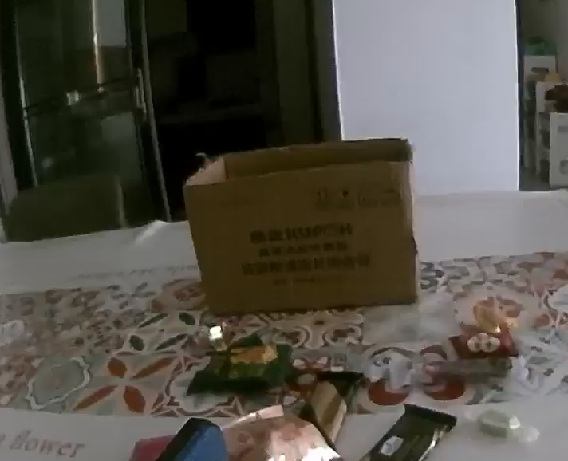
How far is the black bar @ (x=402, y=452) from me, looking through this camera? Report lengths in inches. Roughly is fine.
11 inches

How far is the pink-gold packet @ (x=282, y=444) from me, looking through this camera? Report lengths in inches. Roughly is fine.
11 inches

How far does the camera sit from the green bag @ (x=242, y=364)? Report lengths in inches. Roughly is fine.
16 inches

